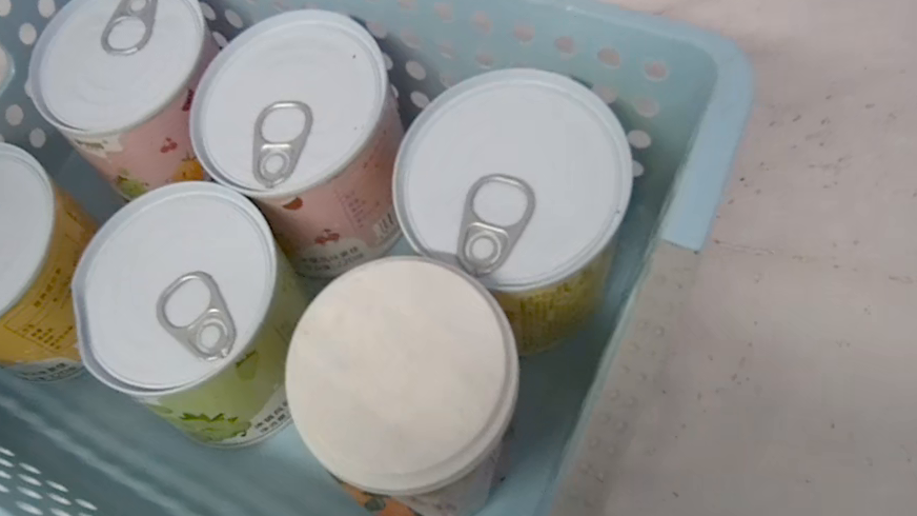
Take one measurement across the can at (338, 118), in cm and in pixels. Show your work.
Real size ≈ 6.3 cm
Edge pixels: (252, 200), (387, 73)
Size in the image = √((387 - 252)² + (200 - 73)²) = 185 px
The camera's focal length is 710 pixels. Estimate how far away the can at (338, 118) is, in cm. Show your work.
Depth = focal length × real size / size in the image = 710 × 6.3 / 185 = 24.2 cm
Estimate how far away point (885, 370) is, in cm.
24.5
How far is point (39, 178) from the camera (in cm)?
27.1
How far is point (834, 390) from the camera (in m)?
0.246
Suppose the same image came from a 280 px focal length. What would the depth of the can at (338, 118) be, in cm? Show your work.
Depth = focal length × real size / size in the image = 280 × 6.3 / 185 = 9.5 cm
